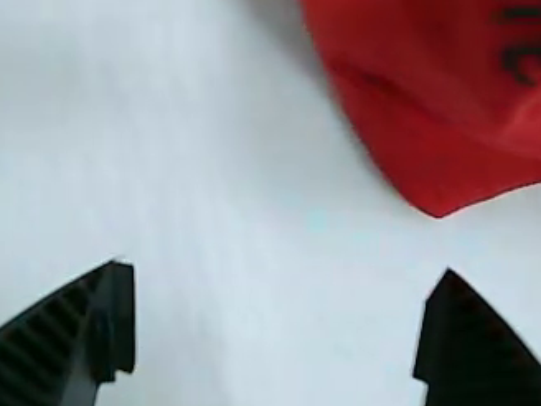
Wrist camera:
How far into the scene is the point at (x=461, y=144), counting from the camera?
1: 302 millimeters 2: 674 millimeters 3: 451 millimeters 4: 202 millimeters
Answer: 4
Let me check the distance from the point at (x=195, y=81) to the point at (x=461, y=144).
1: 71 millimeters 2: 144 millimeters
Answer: 1
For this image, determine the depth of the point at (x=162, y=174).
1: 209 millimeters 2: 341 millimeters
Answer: 1
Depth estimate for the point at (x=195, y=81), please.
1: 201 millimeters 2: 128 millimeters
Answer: 1
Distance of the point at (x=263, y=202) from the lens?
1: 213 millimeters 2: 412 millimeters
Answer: 1
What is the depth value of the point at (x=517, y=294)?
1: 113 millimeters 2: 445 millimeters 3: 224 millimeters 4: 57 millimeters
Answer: 3
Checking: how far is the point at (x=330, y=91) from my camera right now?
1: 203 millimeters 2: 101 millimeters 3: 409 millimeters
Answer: 1
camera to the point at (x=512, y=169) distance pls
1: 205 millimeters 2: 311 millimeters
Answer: 1
